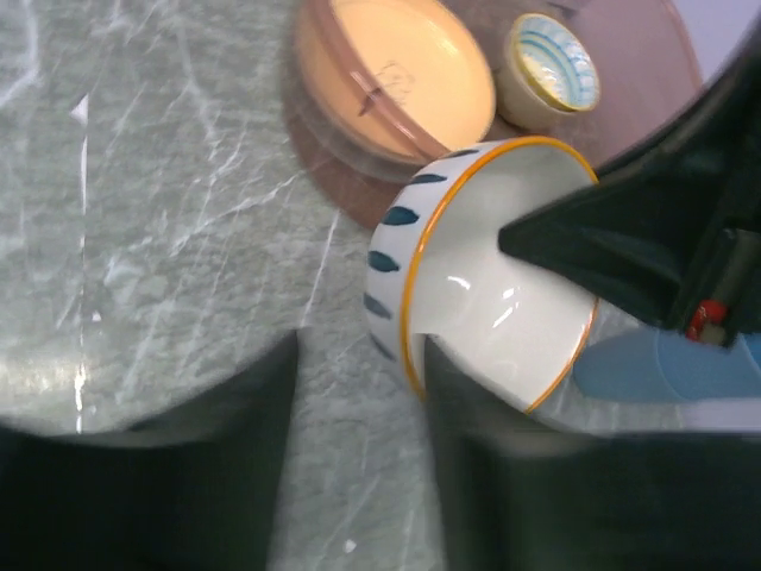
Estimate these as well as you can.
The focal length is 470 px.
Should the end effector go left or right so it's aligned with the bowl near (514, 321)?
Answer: right
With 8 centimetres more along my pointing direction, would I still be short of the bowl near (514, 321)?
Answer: no
